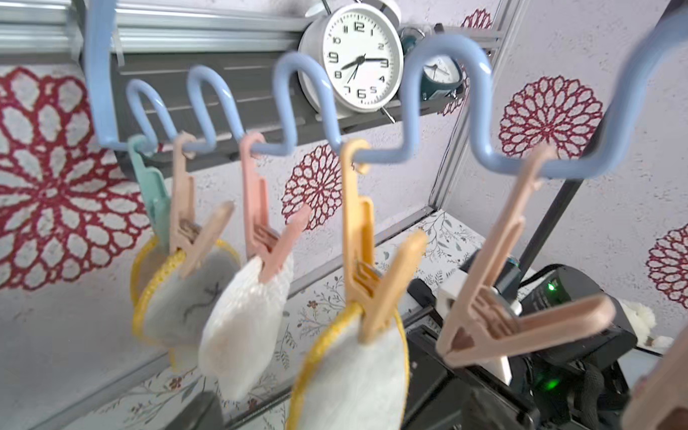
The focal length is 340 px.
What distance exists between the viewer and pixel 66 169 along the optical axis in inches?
13.23

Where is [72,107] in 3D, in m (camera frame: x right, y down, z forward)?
(-0.249, -0.092, 0.315)

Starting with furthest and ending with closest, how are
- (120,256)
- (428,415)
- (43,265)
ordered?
(120,256)
(43,265)
(428,415)

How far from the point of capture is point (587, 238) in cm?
76.8

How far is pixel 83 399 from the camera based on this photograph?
437 mm

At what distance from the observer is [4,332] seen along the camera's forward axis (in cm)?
38.0

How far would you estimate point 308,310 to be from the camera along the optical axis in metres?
0.590

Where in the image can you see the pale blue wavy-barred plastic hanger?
(97, 55)

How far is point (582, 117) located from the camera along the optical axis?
709 mm

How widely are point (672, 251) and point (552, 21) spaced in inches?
19.86

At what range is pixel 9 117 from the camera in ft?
0.957

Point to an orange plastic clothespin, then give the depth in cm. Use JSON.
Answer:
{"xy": [363, 231], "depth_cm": 14.7}

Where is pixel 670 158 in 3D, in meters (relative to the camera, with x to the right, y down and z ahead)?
(0.623, -0.101, 0.628)

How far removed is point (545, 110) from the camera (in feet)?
2.490

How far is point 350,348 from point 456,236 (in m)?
0.770

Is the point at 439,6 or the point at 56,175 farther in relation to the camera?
the point at 439,6

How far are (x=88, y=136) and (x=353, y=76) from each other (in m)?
0.269

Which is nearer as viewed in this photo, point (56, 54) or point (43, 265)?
point (56, 54)

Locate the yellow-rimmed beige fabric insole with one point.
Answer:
(351,399)

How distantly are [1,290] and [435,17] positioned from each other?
71.0 centimetres
